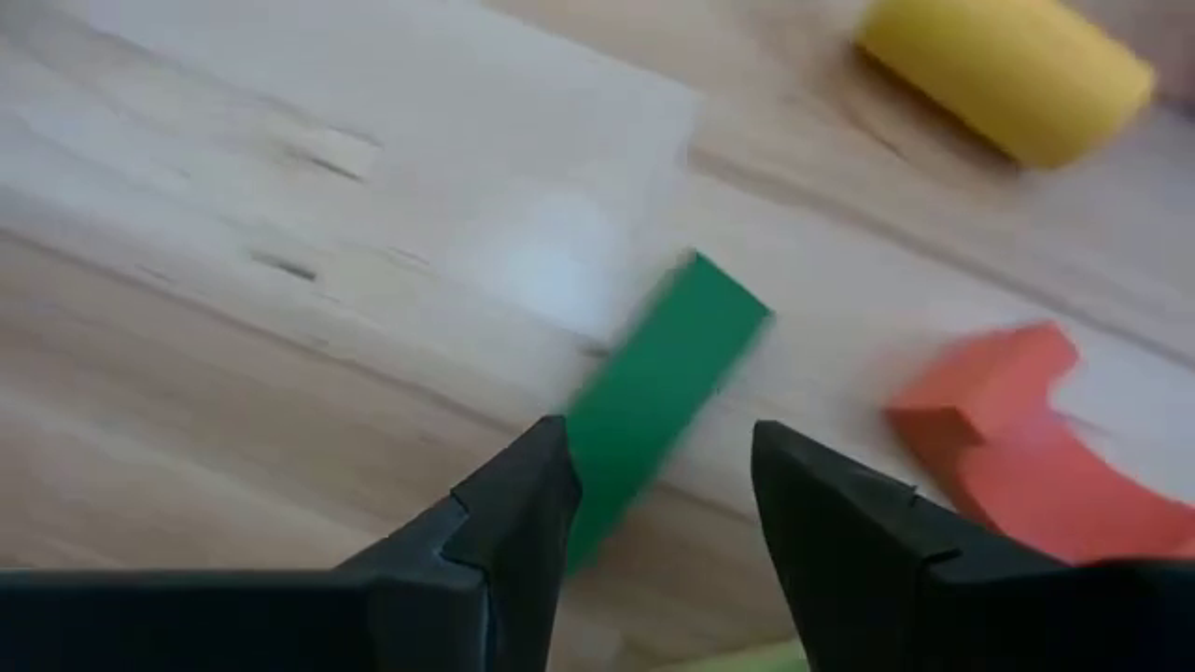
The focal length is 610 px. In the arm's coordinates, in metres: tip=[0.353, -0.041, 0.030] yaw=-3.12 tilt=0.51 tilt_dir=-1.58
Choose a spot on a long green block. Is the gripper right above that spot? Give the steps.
Long green block: pixel (637, 404)
Where the gripper would land: (656, 441)
Offset right in the image ≈ -0.004 m
Offset up in the image ≈ 0.008 m
Image right, in the arm's axes = (cos(yaw), sin(yaw)) = (cos(-3.12), sin(-3.12)) = (-1.000, -0.022)
Image up, in the arm's axes = (-sin(yaw), cos(yaw)) = (0.022, -1.000)
Move = offset right × image right + offset up × image up = -0.004 × (-1.000, -0.022) + 0.008 × (0.022, -1.000) = (0.004, -0.008) m
New position = tip + move = (0.353, -0.041) + (0.004, -0.008) = (0.357, -0.049) m
Length of the move = √(0.004² + (-0.008)²) = 0.009 m
Lined up (within 0.02 m)? 0.009 < 0.02, so yes
